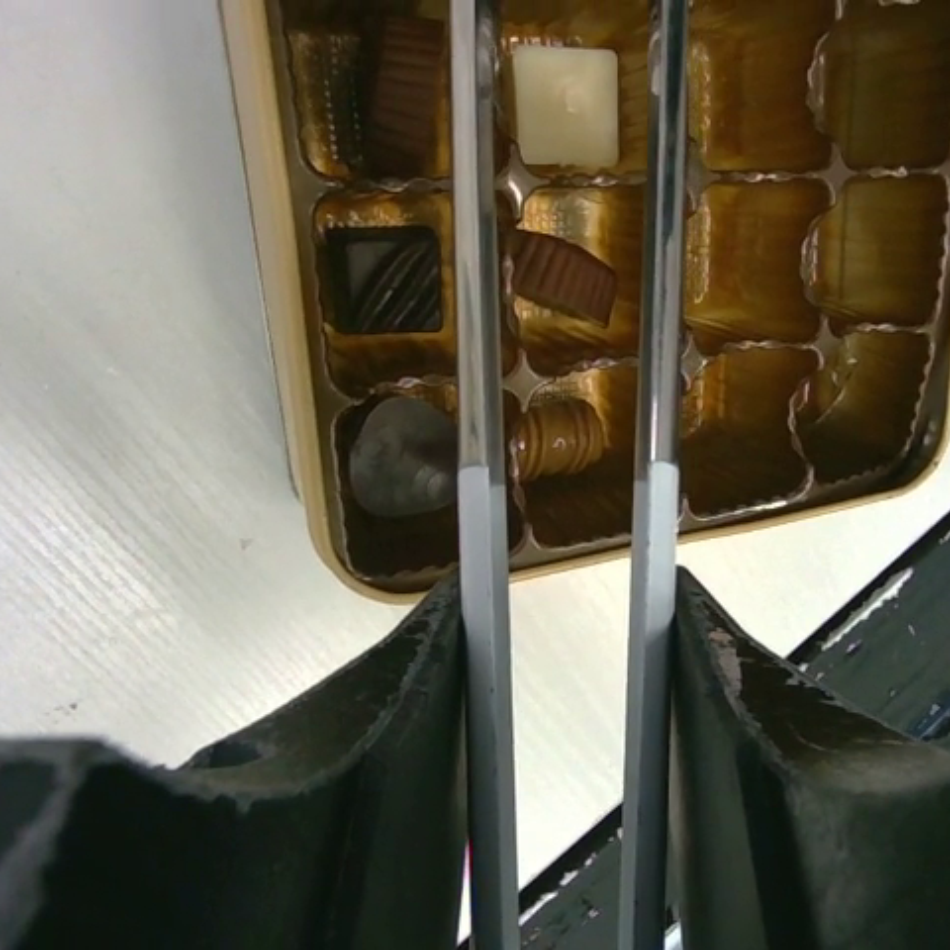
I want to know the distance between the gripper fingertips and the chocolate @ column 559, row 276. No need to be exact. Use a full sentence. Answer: Measured from the fingertips, the chocolate @ column 559, row 276 is 9 centimeters away.
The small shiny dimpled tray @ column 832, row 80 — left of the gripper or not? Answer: no
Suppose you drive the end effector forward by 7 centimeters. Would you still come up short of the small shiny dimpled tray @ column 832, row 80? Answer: yes
